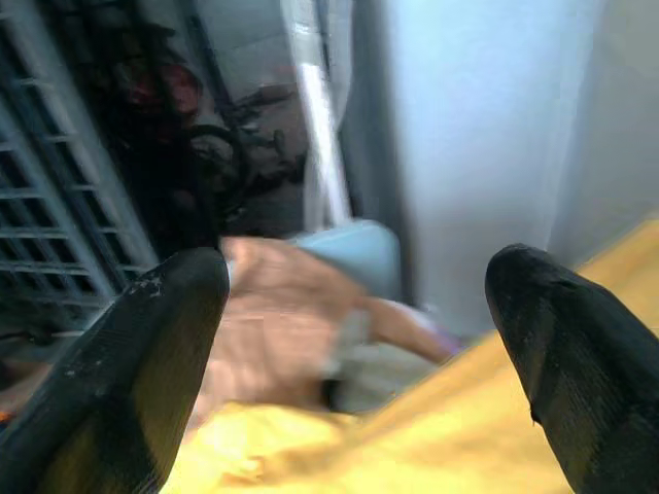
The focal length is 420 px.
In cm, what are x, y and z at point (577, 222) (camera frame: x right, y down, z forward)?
(48.8, -5.1, 82.4)

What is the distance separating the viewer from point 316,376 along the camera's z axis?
14.51 inches

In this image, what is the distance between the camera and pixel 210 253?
90 mm

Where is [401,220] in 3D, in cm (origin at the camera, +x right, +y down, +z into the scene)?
(14.2, -5.8, 87.3)

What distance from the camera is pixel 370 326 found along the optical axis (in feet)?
1.435

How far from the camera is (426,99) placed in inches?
31.12

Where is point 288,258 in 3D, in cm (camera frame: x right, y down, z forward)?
(-5.1, 1.2, 47.6)

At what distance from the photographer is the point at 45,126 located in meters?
1.000

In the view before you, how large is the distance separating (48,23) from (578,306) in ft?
3.888

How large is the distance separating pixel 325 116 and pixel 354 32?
243mm

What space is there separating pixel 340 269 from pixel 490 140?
0.469m

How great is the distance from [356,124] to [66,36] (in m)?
0.715

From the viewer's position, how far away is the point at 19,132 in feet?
3.279

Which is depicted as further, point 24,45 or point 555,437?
point 24,45

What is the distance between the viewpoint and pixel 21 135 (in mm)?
1002

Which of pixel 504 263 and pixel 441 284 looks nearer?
pixel 504 263

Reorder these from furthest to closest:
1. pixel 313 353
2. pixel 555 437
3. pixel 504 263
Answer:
pixel 313 353 → pixel 504 263 → pixel 555 437

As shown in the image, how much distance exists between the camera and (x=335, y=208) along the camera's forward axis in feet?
3.371

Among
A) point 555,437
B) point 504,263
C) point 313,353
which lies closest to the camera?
point 555,437

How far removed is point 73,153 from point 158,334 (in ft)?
3.885

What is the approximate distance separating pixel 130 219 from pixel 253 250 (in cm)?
76.6

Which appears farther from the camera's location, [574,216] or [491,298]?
[574,216]

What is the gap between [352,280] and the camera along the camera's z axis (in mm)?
490
